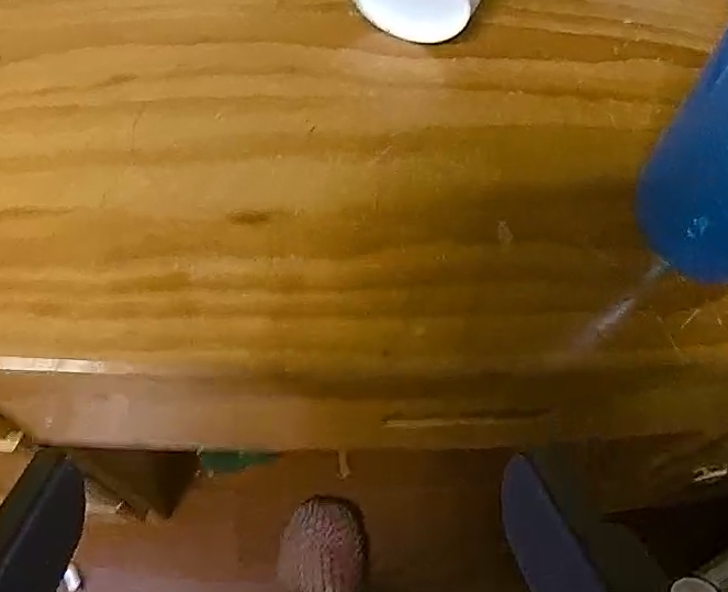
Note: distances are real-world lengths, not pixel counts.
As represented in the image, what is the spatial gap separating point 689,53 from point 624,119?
7.7 centimetres

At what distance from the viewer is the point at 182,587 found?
32.01 inches

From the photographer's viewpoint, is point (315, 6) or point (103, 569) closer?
point (315, 6)

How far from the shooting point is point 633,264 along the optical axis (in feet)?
0.794

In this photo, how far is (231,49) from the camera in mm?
265

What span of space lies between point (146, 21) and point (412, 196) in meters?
0.142

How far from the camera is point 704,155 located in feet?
0.651

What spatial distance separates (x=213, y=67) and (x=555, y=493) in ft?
0.729

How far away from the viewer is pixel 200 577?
32.39 inches

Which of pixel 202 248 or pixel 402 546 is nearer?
pixel 202 248

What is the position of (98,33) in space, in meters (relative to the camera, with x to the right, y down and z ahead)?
(-0.114, -0.116, 0.263)

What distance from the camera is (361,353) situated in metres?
0.214

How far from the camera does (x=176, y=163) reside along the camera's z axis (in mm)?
237

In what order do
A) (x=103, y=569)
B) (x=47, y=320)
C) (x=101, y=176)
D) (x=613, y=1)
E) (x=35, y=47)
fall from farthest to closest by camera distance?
1. (x=103, y=569)
2. (x=613, y=1)
3. (x=35, y=47)
4. (x=101, y=176)
5. (x=47, y=320)

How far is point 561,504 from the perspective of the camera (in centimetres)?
9.7

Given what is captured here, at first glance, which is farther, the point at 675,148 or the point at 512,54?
the point at 512,54

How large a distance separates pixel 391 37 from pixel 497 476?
771 millimetres

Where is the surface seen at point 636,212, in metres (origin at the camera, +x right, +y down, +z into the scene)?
(0.109, -0.032, 0.253)

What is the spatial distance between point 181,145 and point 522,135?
13.4cm

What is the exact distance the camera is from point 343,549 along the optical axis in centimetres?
82.0

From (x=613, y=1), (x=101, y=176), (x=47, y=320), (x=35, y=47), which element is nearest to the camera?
(x=47, y=320)

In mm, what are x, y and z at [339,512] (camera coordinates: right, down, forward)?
(-28, 285, 859)

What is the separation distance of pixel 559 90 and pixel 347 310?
14.2 centimetres
